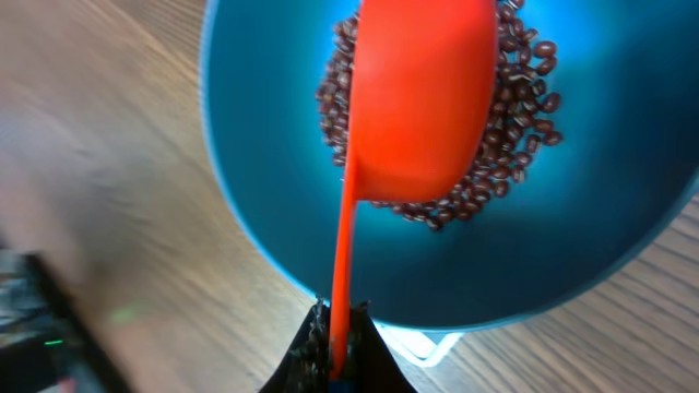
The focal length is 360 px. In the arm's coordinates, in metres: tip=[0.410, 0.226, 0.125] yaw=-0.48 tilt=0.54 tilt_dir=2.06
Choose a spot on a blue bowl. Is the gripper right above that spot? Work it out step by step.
Blue bowl: at (474, 276)
Where the gripper would land: (412, 260)
Gap right in the image: about 0.025 m
Gap up in the image: about 0.001 m
Image right, in the arm's axes = (cos(yaw), sin(yaw)) = (cos(-0.48), sin(-0.48)) = (0.887, -0.462)
Image up, in the arm's axes = (-sin(yaw), cos(yaw)) = (0.462, 0.887)
Move = gap right * image right + gap up * image up = 0.025 * (0.887, -0.462) + 0.001 * (0.462, 0.887) = (0.023, -0.011) m
Goal = tip + move = (0.410, 0.226) + (0.023, -0.011) = (0.433, 0.215) m
Length of the move = sqrt(0.023^2 + (-0.011)^2) = 0.025 m
Lined up (within 0.02 m)? 0.025 >= 0.02, so no
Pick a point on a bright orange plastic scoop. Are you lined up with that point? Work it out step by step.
Bright orange plastic scoop: at (423, 80)
Where the gripper would land: (412, 260)
Gap right in the image: about 0.016 m
Gap up in the image: about 0.065 m
Image right, in the arm's axes = (cos(yaw), sin(yaw)) = (cos(-0.48), sin(-0.48)) = (0.887, -0.462)
Image up, in the arm's axes = (-sin(yaw), cos(yaw)) = (0.462, 0.887)
Move = gap right * image right + gap up * image up = 0.016 * (0.887, -0.462) + 0.065 * (0.462, 0.887) = (0.044, 0.050) m
Goal = tip + move = (0.410, 0.226) + (0.044, 0.050) = (0.454, 0.276) m
Length of the move = sqrt(0.044^2 + 0.050^2) = 0.067 m
Lined up (within 0.02 m)? 0.067 >= 0.02, so no
